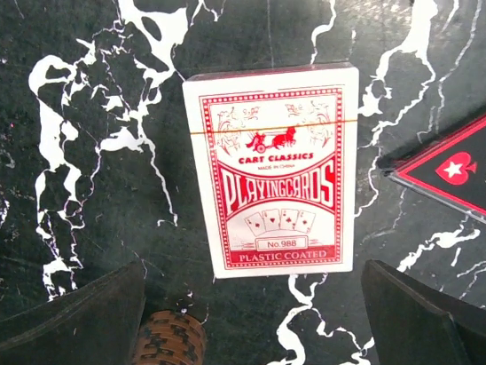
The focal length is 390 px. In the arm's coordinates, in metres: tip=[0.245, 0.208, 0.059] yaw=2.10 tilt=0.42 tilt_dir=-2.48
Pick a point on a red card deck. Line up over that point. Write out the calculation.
Red card deck: at (272, 169)
Going straight down, the gripper lands at: (257, 235)
Offset right in the image ≈ 0.007 m
Offset up in the image ≈ 0.031 m
Image right, in the arm's axes = (cos(yaw), sin(yaw)) = (cos(2.10), sin(2.10)) = (-0.505, 0.863)
Image up, in the arm's axes = (-sin(yaw), cos(yaw)) = (-0.863, -0.505)
Move = offset right · image right + offset up · image up = 0.007 · (-0.505, 0.863) + 0.031 · (-0.863, -0.505) = (-0.030, -0.010) m
Target = tip + move = (0.245, 0.208) + (-0.030, -0.010) = (0.215, 0.198) m
Length of the move = √((-0.030)² + (-0.010)²) = 0.032 m
Lined up already (within 0.02 m)? 0.032 ≥ 0.02, so no
